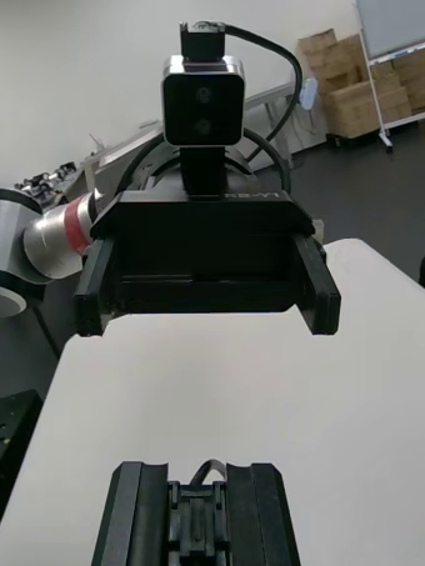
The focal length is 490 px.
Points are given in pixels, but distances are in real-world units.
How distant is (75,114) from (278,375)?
4374 millimetres

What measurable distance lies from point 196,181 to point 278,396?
514 millimetres

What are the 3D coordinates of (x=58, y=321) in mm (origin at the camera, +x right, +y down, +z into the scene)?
(-1036, 256, 3311)

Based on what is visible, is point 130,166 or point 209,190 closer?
point 209,190

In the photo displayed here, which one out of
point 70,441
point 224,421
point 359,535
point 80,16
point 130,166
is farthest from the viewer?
point 80,16

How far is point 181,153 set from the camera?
0.293m

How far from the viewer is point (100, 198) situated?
16.32 inches

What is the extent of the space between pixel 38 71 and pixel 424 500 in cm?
480.5

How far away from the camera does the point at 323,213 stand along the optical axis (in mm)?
3593

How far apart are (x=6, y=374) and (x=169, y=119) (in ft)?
9.571

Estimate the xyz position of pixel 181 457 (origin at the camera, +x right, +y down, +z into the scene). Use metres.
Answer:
(-0.042, 0.238, 0.692)

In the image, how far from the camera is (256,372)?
0.810m

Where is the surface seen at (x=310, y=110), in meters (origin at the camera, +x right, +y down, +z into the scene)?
(1.015, -1.787, 4.962)

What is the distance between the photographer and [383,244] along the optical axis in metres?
2.824

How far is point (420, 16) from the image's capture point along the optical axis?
3.993 meters

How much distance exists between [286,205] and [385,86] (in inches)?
189.66

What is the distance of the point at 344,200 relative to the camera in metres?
3.686

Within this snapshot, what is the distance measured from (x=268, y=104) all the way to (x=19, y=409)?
12.045ft

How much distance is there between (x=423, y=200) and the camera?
3.184m

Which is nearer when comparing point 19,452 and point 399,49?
point 19,452

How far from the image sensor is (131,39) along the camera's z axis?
4342 millimetres

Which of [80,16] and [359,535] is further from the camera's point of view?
[80,16]

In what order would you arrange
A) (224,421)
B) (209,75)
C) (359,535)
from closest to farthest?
(209,75)
(359,535)
(224,421)
